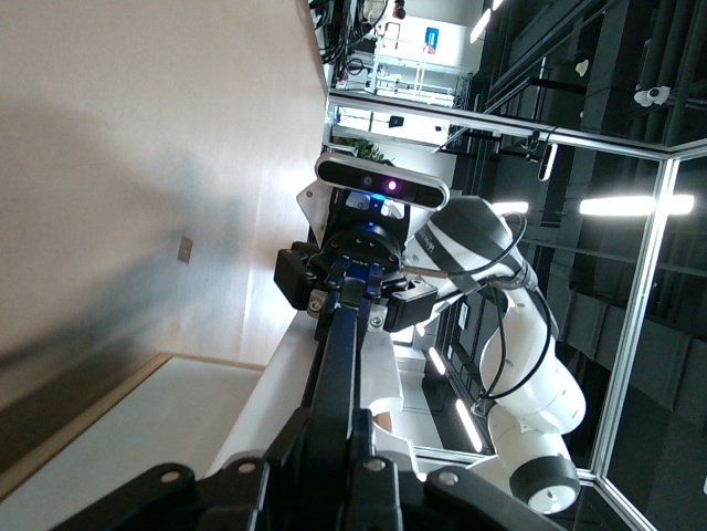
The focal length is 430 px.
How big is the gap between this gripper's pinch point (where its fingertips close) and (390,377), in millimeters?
81

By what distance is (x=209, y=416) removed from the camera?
31.5 cm

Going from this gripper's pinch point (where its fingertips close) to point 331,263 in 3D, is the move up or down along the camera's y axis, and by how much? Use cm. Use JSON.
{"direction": "up", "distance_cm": 6.7}

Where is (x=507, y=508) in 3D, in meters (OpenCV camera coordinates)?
(0.034, 0.054, 0.097)

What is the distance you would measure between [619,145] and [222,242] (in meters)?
1.40

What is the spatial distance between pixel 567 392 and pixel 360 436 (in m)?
0.61

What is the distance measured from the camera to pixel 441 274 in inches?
19.74

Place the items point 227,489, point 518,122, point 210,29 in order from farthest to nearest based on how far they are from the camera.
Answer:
1. point 518,122
2. point 210,29
3. point 227,489

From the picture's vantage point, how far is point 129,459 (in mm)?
258

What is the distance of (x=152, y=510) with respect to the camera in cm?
10.0

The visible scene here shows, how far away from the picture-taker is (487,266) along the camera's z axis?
52.3 cm

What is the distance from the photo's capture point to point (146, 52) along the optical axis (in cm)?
28.8

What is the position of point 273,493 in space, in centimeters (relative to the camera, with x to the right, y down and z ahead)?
(-2.2, 5.9, 11.3)

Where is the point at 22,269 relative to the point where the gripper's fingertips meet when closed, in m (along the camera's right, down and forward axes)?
(-0.153, -0.063, 0.043)

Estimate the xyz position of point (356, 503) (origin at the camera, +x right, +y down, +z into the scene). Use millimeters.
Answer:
(0, 51, 93)

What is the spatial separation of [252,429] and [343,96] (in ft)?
4.42

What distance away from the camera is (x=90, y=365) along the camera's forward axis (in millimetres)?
277

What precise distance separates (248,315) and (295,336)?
1.621ft

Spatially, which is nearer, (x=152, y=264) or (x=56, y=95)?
(x=56, y=95)

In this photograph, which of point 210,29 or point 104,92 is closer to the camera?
point 104,92

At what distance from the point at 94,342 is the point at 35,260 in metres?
0.08

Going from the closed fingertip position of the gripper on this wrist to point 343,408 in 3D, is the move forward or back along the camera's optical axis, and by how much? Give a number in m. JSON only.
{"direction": "back", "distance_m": 0.022}

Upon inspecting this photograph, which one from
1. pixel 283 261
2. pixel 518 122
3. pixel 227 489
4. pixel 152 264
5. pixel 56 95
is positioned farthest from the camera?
pixel 518 122

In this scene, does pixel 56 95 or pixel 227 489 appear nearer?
pixel 227 489

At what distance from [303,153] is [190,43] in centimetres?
77.1

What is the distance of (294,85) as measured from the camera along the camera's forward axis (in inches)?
33.22

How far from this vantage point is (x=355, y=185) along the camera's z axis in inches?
12.27
